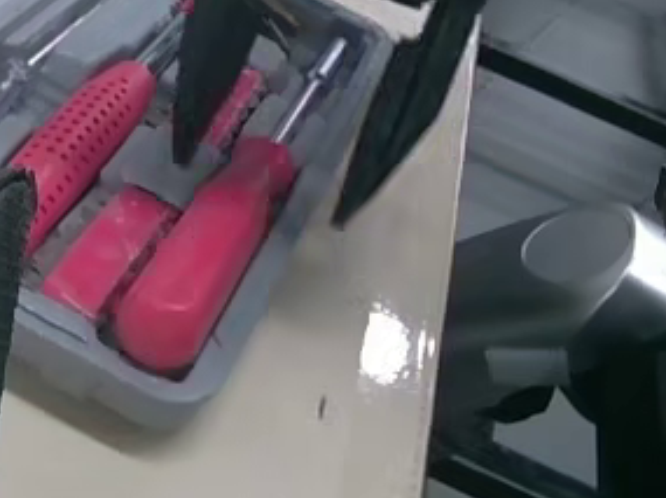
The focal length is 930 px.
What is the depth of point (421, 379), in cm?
26.9
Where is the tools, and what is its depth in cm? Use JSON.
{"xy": [80, 150], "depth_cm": 26.2}
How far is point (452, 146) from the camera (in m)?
0.363
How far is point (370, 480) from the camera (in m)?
0.238
